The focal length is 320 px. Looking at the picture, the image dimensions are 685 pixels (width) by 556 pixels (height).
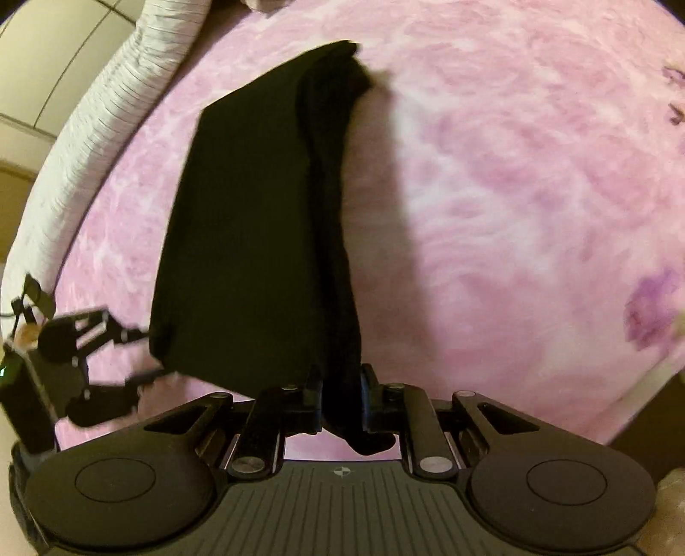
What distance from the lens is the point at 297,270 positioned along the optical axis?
0.194m

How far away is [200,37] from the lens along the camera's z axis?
47.0 cm

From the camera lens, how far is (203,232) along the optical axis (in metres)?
0.252

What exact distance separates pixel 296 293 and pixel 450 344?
103mm

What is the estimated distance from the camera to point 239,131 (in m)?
0.239

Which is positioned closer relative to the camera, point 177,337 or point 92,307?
point 177,337

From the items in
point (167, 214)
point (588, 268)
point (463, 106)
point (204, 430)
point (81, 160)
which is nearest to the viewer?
point (204, 430)

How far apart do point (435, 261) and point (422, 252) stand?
0.011 metres

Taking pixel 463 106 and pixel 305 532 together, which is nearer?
pixel 305 532

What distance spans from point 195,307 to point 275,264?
0.295 feet

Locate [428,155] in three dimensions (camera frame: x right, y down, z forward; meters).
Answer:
(0.071, -0.107, 0.220)

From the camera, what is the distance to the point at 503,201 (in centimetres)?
19.1

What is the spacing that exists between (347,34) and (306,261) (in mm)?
303

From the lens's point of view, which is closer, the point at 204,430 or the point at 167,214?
the point at 204,430

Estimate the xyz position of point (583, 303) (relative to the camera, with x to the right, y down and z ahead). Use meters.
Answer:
(0.160, 0.005, 0.159)

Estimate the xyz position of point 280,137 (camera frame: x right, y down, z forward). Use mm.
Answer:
(-40, -116, 212)

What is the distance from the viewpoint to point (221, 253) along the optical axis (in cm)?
23.8

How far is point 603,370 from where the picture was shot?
147 mm

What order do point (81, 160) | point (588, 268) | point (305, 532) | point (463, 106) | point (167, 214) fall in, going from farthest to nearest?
point (81, 160) → point (167, 214) → point (463, 106) → point (588, 268) → point (305, 532)

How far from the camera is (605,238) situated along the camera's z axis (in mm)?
155

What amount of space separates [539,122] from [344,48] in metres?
0.170

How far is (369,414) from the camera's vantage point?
0.090m

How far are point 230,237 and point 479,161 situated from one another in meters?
0.198
